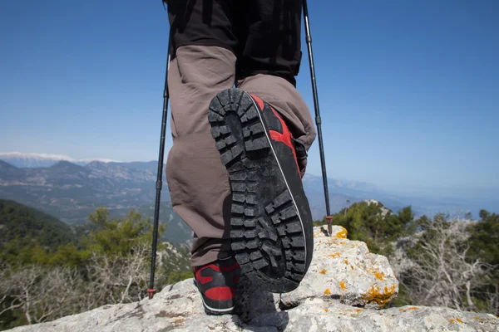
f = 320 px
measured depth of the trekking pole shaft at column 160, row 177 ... 105.5 cm.
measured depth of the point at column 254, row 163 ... 63.1 cm.
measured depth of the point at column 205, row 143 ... 72.8 cm.
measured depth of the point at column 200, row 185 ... 72.6 cm.
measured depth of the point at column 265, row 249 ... 61.9 cm.
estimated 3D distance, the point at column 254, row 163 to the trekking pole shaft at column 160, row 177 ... 52.3 cm.
